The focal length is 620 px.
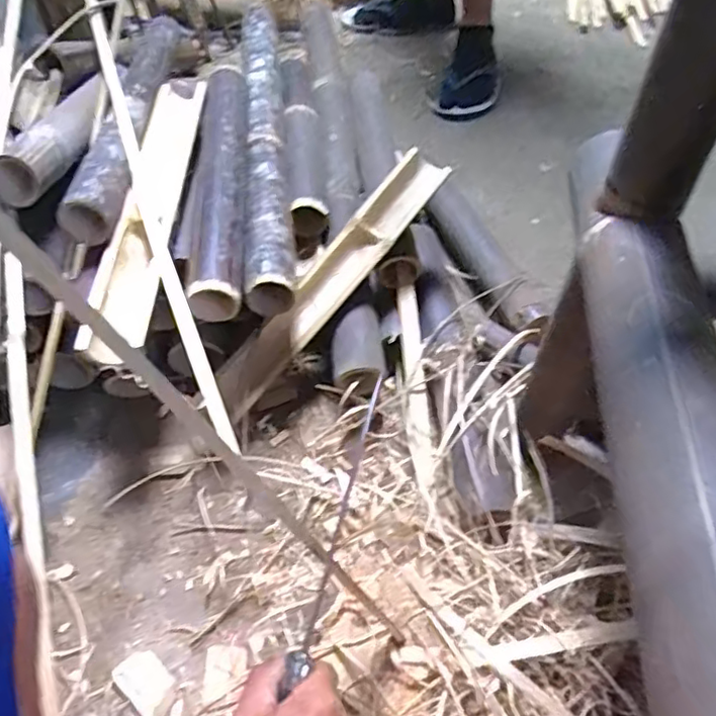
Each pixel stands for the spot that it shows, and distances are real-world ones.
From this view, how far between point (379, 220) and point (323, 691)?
58.2 cm

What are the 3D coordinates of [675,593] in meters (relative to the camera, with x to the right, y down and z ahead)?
(0.159, 0.118, 0.312)

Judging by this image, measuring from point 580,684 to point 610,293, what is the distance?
1.147 feet

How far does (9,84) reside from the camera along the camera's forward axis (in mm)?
787

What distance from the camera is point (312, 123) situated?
0.990 m

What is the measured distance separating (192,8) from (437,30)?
1.815 feet

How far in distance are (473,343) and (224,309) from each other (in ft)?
1.043

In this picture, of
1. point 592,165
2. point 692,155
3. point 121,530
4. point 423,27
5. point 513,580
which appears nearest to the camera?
point 692,155

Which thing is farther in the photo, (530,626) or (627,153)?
(530,626)

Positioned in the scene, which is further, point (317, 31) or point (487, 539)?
point (317, 31)

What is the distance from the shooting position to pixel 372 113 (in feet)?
3.460

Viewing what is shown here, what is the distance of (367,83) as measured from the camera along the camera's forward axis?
3.559 ft

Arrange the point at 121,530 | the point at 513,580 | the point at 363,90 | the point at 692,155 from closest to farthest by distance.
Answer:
the point at 692,155, the point at 513,580, the point at 121,530, the point at 363,90

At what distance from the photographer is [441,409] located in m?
0.756

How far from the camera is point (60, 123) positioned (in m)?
0.764

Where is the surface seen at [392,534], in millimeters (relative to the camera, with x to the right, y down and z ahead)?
(40, 202, 711)

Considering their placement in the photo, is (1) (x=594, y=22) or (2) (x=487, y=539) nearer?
(2) (x=487, y=539)

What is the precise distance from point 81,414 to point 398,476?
407 mm

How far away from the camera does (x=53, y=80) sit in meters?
0.892

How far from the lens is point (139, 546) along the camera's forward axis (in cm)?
70.2

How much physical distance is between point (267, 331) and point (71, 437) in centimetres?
27.4

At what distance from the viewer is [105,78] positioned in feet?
2.854

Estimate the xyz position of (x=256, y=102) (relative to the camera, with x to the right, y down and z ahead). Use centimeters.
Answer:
(-15.4, -38.7, 94.3)
